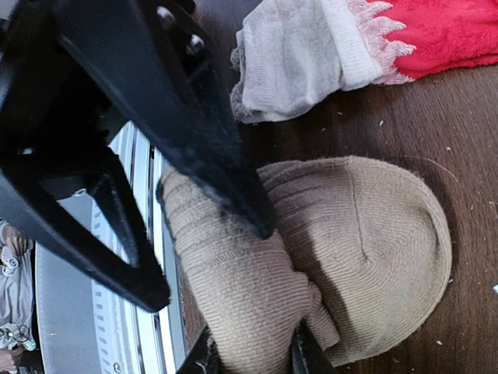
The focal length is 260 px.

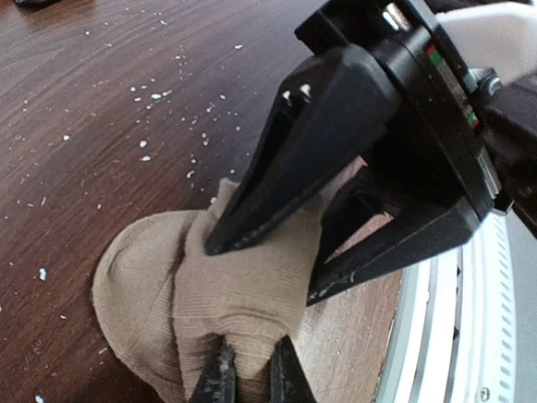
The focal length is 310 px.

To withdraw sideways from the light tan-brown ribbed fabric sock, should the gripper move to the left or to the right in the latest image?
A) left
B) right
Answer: B) right
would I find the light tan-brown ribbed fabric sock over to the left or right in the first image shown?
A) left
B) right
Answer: B) right
